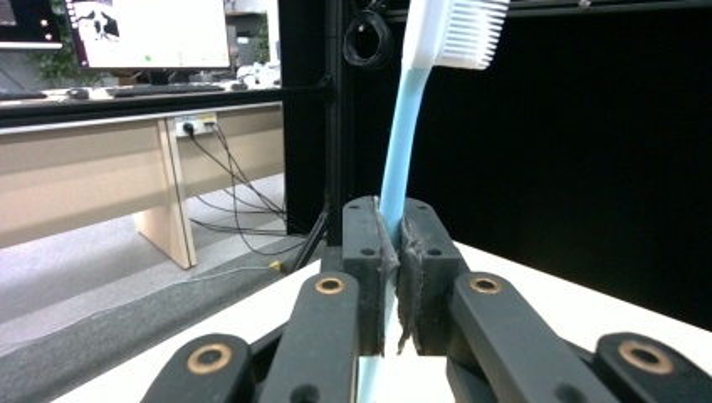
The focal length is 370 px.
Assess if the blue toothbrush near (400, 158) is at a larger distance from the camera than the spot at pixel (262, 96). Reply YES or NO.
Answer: NO.
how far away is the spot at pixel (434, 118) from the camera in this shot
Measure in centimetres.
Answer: 111.8 cm.
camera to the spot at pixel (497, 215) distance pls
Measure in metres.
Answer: 1.068 m.
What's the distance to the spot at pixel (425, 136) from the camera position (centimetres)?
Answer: 115.7 cm.
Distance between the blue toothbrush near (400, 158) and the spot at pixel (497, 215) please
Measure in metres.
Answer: 1.060 m.
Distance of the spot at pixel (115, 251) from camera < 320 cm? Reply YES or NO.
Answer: YES.
